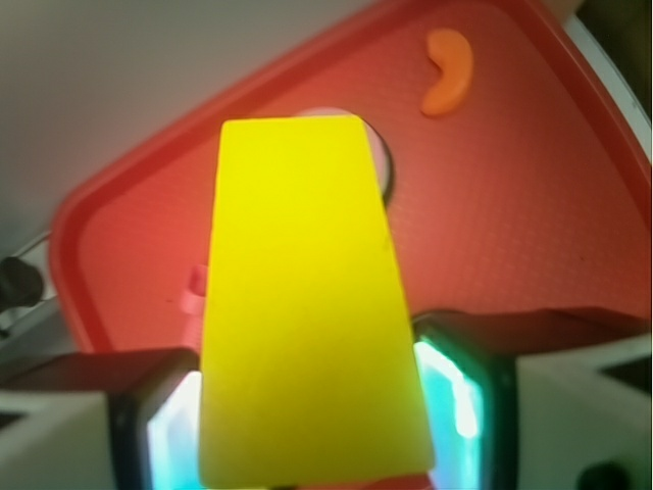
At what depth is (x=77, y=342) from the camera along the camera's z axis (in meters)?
0.242

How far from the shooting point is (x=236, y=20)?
0.659ft

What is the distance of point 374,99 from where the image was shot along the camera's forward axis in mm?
234

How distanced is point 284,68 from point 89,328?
0.239 m

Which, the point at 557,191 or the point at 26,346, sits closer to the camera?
the point at 557,191

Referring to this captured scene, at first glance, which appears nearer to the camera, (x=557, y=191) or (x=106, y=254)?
(x=557, y=191)

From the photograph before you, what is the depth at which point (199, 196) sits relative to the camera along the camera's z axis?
0.811ft

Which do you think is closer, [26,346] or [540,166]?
[540,166]

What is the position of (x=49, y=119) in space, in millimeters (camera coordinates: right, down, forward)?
(-165, -82, 199)

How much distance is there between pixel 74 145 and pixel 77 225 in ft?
0.212

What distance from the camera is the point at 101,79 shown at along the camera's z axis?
7.62 inches

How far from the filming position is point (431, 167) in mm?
225

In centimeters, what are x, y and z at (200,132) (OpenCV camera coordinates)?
(-8.1, -8.7, 24.6)

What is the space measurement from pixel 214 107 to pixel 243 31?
0.055 m

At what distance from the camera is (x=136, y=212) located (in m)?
0.253

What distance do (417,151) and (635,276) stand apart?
0.553 feet

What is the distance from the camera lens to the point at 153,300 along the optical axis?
0.246 metres

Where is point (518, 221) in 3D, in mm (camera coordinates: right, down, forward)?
(137, -19, 216)

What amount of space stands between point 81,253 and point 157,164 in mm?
94

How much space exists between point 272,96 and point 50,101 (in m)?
0.142

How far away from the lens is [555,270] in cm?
21.1
